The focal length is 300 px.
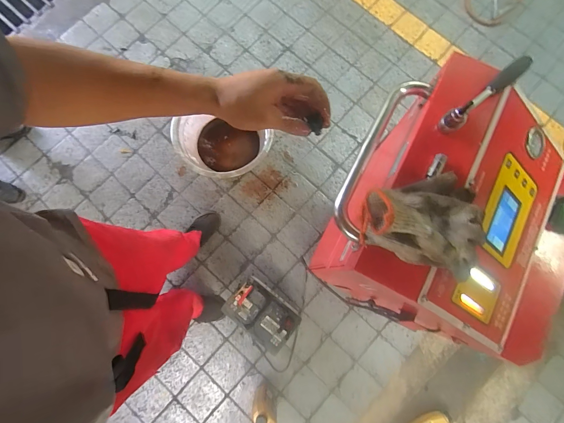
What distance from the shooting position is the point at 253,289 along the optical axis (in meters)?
1.14

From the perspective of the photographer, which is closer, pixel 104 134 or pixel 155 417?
pixel 155 417

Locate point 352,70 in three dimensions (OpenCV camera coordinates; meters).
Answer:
(0.357, -0.716, 1.532)

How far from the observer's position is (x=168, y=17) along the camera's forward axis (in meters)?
1.59

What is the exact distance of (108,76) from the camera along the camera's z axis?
331 millimetres

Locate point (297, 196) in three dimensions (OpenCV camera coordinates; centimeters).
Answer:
(7.4, -7.0, 141.6)

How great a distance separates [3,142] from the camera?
4.756 feet

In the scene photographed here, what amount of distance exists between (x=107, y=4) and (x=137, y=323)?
180.0 centimetres

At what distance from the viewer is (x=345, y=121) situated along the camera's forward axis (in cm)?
148.0

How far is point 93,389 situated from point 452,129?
58.5 centimetres

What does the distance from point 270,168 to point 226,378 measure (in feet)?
3.07

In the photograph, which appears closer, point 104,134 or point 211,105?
point 211,105

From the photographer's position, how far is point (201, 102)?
1.188ft

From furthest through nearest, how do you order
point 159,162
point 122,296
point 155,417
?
point 159,162 → point 155,417 → point 122,296

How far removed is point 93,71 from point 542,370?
1.79 meters

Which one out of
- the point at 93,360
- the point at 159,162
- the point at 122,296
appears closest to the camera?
the point at 93,360

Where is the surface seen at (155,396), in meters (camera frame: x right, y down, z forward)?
(-0.514, 0.753, 1.228)

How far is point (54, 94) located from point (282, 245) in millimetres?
1101

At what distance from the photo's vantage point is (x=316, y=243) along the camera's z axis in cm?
136.3

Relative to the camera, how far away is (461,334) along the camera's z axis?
639 mm

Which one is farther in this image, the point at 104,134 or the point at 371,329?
the point at 104,134

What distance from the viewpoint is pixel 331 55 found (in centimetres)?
154.9

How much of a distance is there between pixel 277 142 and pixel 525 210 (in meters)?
1.08
